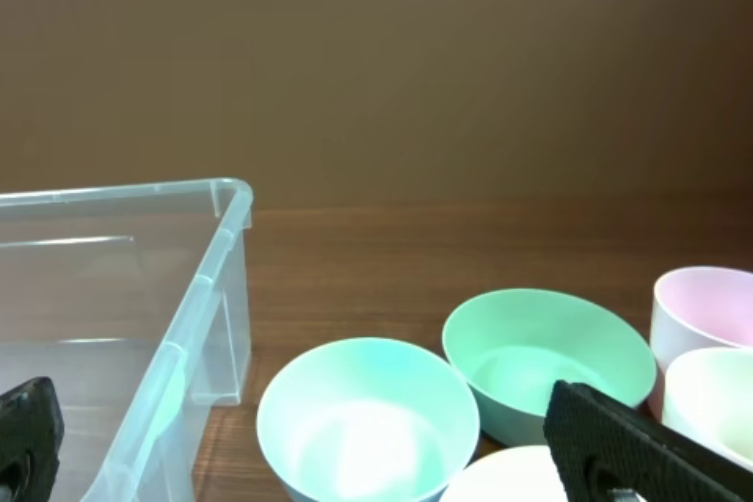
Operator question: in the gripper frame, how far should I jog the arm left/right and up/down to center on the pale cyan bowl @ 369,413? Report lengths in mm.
right by 32 mm / down by 178 mm
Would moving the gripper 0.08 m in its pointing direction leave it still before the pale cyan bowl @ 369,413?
yes
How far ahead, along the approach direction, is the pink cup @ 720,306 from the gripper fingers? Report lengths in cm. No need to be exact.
18 cm
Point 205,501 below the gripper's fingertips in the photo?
yes
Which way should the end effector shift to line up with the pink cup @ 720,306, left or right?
right
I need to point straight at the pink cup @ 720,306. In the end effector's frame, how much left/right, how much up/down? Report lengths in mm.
right by 243 mm / down by 104 mm
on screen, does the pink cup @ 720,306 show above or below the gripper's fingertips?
above
